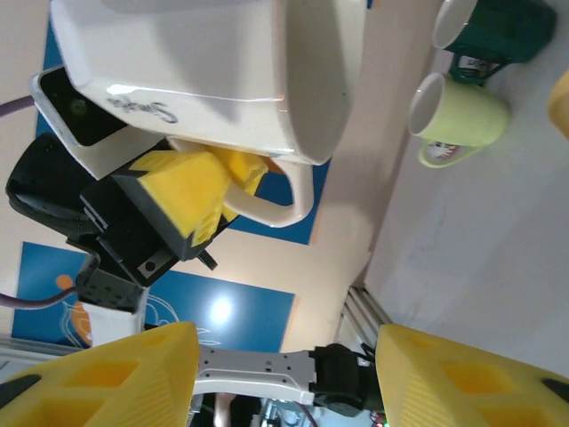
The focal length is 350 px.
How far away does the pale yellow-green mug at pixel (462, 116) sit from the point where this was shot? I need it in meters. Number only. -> 0.424
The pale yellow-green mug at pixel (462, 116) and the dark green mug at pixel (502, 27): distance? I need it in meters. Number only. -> 0.100
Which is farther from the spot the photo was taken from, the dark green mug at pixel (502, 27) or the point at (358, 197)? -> point at (358, 197)
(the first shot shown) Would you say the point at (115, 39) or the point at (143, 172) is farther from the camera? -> point at (143, 172)
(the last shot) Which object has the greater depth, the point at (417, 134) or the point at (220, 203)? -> point at (417, 134)
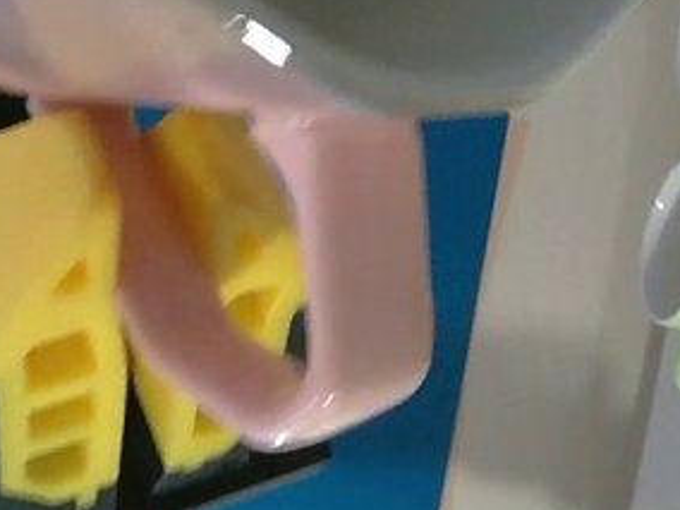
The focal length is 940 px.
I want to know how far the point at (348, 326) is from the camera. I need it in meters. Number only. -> 0.092
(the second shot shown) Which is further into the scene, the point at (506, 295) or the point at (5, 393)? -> point at (506, 295)
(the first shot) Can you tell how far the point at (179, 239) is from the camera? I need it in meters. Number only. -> 0.174
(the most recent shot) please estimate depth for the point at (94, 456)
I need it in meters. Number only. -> 0.145
